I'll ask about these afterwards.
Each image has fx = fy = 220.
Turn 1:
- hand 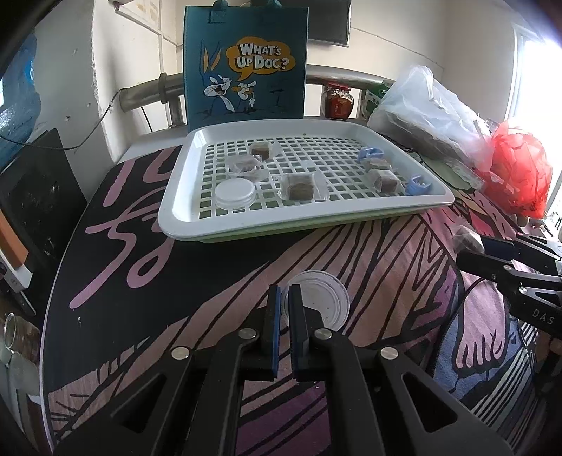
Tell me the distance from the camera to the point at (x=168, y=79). 343 mm
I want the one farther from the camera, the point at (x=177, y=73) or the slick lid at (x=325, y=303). the point at (x=177, y=73)
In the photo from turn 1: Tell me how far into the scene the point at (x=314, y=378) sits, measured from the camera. 66 mm
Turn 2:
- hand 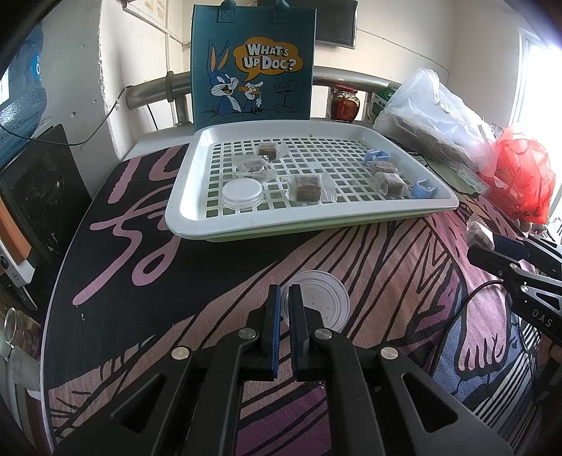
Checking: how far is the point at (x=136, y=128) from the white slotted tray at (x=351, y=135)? 514 mm
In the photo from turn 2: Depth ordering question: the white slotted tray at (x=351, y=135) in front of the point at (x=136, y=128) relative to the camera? yep
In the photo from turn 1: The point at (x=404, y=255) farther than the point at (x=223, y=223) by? 32 mm
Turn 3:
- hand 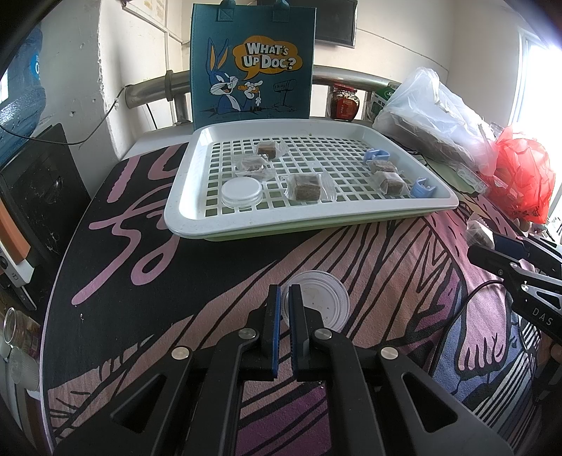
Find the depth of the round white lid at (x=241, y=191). 192 mm
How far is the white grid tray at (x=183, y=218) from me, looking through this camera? 145 mm
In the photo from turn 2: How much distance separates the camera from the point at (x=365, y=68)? 1291 mm
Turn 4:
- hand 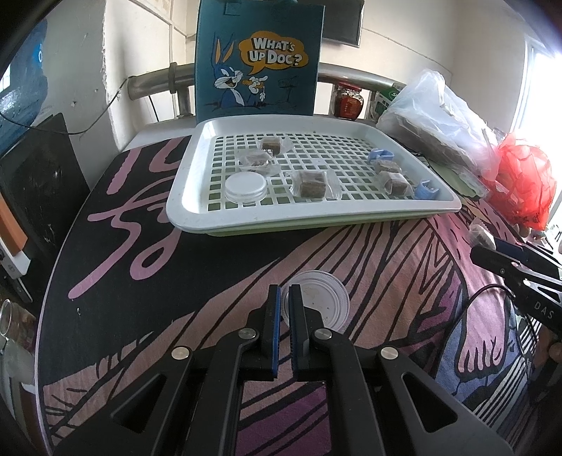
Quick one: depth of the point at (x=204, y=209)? 181 mm
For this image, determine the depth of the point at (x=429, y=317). 133 mm
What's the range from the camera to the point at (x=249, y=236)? 177 mm
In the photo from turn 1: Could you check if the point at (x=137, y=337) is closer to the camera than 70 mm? nope
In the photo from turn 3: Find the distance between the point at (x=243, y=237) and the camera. 176 mm
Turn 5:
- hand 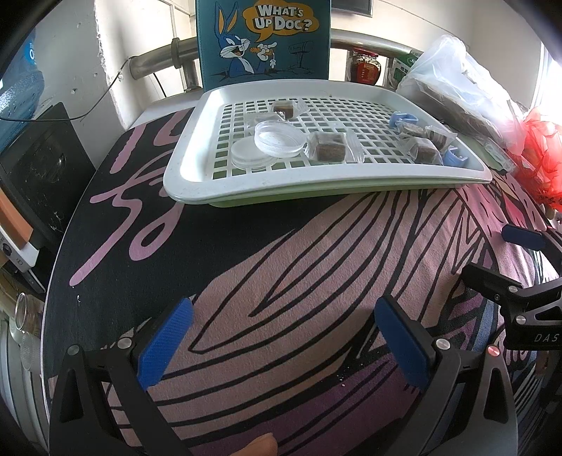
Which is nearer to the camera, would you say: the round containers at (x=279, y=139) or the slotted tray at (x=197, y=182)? the slotted tray
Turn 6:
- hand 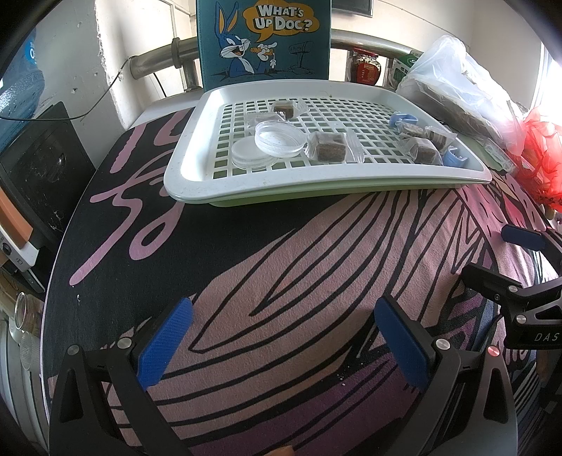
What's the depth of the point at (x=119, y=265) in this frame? 124 mm
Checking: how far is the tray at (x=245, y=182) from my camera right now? 117 mm
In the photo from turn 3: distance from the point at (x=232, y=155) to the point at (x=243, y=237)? 150 mm
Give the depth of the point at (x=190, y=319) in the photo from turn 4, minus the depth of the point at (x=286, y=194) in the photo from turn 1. -80 mm
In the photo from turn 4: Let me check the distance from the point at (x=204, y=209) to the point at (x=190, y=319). 97 mm
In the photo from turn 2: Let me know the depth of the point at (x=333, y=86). 476 mm
